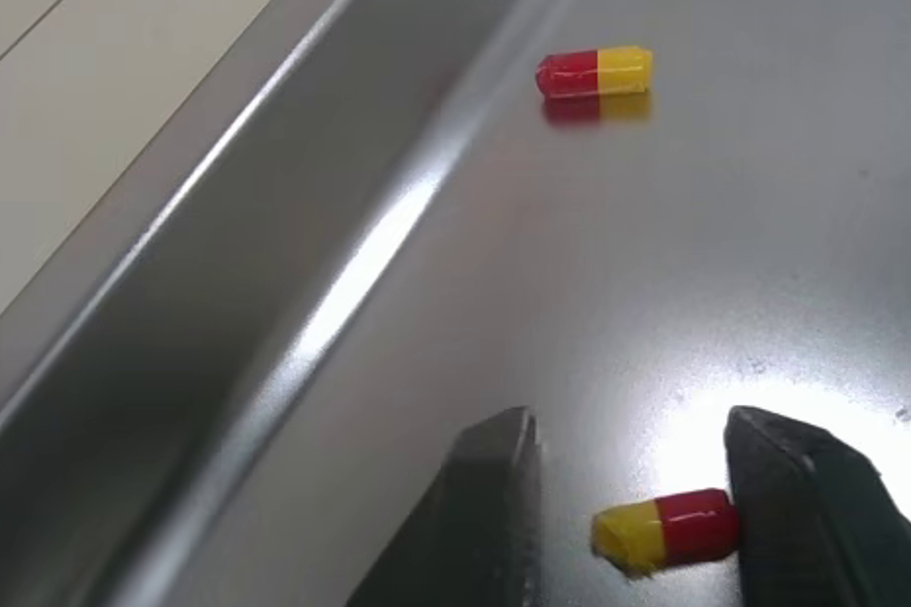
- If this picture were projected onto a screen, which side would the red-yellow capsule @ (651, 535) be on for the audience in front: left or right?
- right
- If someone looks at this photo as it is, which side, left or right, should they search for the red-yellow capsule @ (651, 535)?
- right
